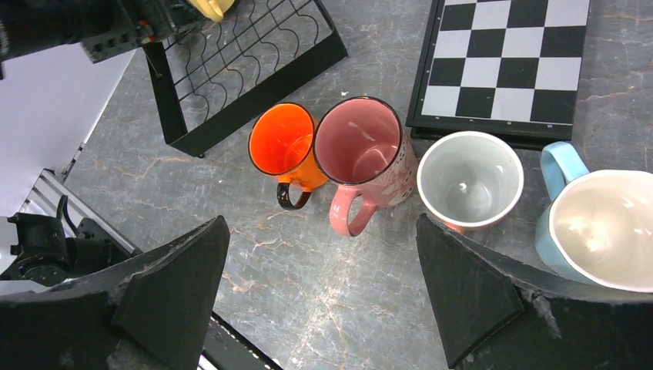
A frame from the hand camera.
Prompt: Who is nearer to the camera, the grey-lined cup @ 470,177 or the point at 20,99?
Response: Looks like the grey-lined cup @ 470,177.

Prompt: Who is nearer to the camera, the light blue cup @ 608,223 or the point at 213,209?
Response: Looks like the light blue cup @ 608,223.

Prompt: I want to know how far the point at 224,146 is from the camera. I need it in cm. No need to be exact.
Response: Somewhere near 52 cm.

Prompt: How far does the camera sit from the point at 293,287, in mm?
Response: That's 420 mm.

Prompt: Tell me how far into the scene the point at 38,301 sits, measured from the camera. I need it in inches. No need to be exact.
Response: Maybe 2 in.

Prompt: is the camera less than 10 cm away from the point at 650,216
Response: No

